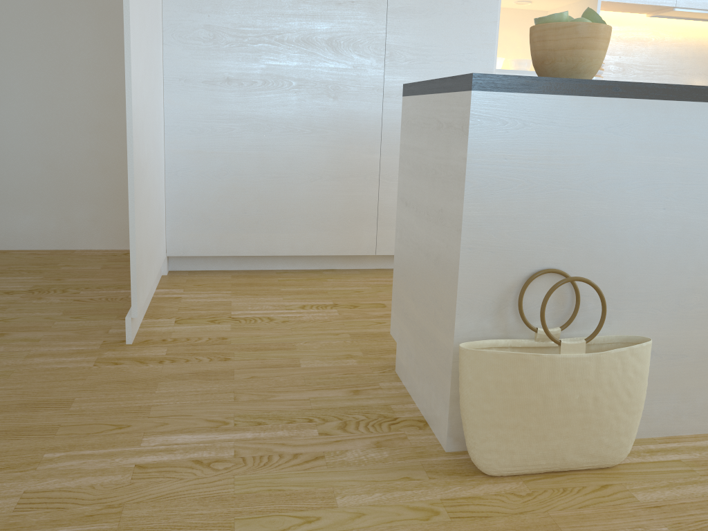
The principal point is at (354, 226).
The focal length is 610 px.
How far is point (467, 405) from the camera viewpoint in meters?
1.44

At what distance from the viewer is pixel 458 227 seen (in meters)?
1.50

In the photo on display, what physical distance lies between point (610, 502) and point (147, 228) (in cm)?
187

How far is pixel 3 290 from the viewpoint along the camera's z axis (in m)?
2.79

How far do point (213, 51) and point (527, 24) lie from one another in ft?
6.65

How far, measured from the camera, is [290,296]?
286 cm

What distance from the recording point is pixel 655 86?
1.50 metres

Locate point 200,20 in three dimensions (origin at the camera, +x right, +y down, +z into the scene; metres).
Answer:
(-0.74, -1.00, 2.95)

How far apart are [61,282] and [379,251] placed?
63.0 inches

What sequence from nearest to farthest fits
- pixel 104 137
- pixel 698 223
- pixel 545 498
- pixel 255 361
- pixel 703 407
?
pixel 545 498
pixel 698 223
pixel 703 407
pixel 255 361
pixel 104 137

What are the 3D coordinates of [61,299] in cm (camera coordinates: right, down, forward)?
(-128, 32, 268)

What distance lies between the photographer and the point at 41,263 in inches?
129

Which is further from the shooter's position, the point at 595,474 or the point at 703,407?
the point at 703,407

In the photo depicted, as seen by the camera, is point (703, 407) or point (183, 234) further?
point (183, 234)

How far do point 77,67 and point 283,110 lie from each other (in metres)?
1.28

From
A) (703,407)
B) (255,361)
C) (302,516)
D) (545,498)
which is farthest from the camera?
(255,361)

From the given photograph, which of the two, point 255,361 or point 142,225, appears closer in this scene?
point 255,361

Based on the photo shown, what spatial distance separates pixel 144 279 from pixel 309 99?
1271 millimetres

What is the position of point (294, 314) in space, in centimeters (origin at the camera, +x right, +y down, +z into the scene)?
(-26, 37, 261)

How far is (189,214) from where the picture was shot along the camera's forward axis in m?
3.11

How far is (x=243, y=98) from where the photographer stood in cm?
305

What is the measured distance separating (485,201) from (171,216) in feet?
6.69

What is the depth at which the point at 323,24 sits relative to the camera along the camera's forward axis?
3.06m
